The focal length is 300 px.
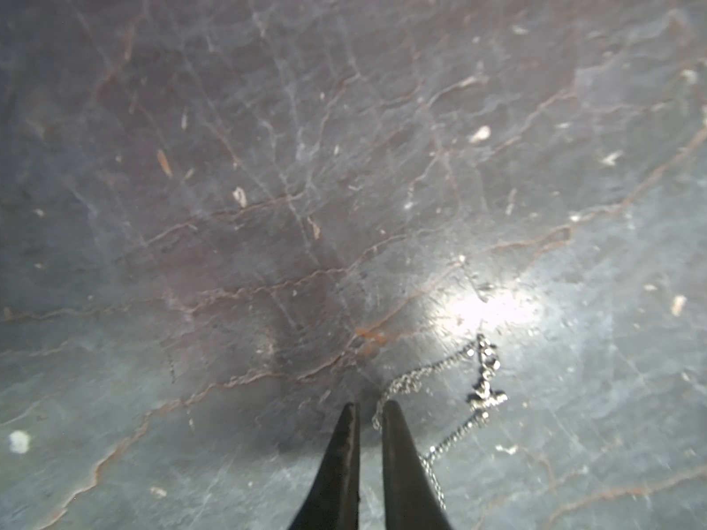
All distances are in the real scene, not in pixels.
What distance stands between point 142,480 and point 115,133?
10.6 cm

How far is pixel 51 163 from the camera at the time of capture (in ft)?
0.273

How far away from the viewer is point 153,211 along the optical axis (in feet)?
0.283

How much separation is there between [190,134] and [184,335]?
5.6 cm

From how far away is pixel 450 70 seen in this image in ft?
0.256

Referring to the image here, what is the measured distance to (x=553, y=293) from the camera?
0.306 ft

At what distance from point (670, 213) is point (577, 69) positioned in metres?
0.053

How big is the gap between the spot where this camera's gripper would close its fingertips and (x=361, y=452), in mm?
17

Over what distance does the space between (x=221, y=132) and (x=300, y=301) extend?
0.163 feet

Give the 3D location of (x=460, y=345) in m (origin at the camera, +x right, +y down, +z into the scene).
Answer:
(0.036, 0.025, 0.097)

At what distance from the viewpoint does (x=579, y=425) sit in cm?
10.5

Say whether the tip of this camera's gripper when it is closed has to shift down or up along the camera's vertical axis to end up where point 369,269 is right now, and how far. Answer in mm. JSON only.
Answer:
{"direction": "up", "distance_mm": 47}

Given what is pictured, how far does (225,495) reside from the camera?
109 mm

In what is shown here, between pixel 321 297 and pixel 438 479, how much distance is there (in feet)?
0.256

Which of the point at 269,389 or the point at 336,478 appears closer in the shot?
the point at 336,478

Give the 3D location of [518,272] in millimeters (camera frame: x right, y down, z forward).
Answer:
(53, 2, 92)

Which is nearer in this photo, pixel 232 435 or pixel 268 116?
pixel 268 116

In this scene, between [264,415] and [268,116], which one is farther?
[264,415]

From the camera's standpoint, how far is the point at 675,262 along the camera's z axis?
9.2 cm

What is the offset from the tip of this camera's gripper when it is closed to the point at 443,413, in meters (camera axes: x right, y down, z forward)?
(0.026, 0.000, 0.006)

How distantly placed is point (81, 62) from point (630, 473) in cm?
21.7

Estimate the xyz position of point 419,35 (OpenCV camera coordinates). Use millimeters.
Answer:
(18, -57, 76)

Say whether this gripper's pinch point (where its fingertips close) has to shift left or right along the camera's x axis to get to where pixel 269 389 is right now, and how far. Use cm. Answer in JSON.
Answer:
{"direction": "left", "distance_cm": 3.3}

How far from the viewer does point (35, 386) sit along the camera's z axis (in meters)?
0.099

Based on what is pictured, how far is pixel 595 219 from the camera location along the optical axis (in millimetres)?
88
